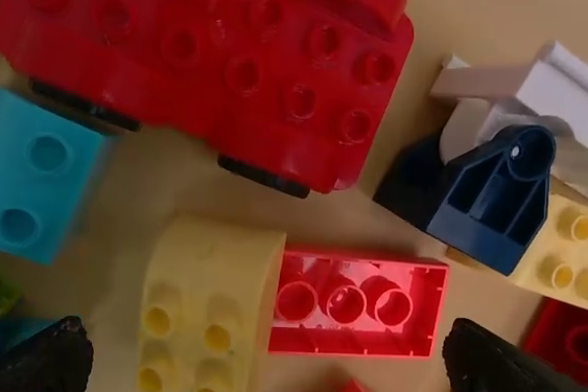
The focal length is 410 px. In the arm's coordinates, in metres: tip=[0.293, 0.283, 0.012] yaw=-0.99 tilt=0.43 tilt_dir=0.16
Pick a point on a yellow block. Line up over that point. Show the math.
Yellow block: at (201, 320)
Spot straight below the gripper: (261, 330)
Offset right in the image ≈ -0.015 m
Offset up in the image ≈ 0.003 m
Image right, in the arm's axes = (cos(yaw), sin(yaw)) = (cos(-0.99), sin(-0.99)) = (0.549, -0.836)
Image up, in the arm's axes = (-sin(yaw), cos(yaw)) = (0.836, 0.549)
Move = offset right × image right + offset up × image up = -0.015 × (0.549, -0.836) + 0.003 × (0.836, 0.549) = (-0.006, 0.014) m
New position = tip + move = (0.293, 0.283) + (-0.006, 0.014) = (0.287, 0.297) m
Distance to move = √((-0.006)² + 0.014²) = 0.015 m
Already lined up (within 0.02 m)? 0.015 < 0.02, so yes
